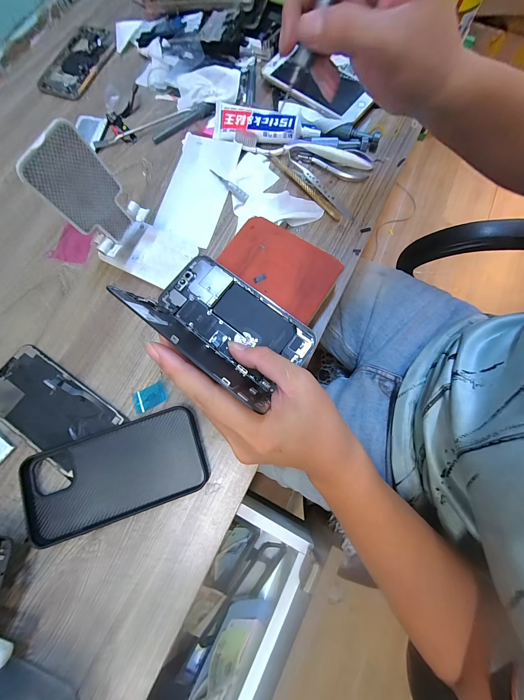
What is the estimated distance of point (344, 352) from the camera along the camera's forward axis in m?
0.50

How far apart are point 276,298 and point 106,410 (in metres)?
0.21

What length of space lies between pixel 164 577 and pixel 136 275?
0.30m

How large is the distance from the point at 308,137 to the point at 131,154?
238 mm

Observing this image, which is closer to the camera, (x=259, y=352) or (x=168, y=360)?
(x=168, y=360)

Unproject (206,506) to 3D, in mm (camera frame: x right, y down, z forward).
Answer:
(-52, 148, 252)

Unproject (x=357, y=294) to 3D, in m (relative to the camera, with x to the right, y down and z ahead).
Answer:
(0.171, -0.099, 0.477)

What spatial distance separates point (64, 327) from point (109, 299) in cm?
5.8

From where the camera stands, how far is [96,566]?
0.24 m

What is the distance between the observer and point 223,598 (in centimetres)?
38.6

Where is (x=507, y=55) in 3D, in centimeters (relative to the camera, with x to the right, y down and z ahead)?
(100.0, -119.8, 108.1)

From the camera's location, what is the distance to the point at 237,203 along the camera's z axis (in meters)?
0.33

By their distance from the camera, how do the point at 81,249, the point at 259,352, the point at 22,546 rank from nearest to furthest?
the point at 259,352, the point at 22,546, the point at 81,249

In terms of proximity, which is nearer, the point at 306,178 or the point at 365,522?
the point at 365,522

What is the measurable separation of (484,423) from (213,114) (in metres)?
0.50

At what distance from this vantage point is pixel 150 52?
1.290 ft

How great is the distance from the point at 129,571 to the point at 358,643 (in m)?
1.05

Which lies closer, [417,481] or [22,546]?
[22,546]

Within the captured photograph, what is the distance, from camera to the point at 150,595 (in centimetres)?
23.4

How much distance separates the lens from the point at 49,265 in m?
0.32

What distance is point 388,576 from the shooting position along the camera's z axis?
0.24 m

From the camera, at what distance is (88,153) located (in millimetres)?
238

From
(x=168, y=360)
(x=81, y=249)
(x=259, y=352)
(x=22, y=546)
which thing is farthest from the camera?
(x=81, y=249)
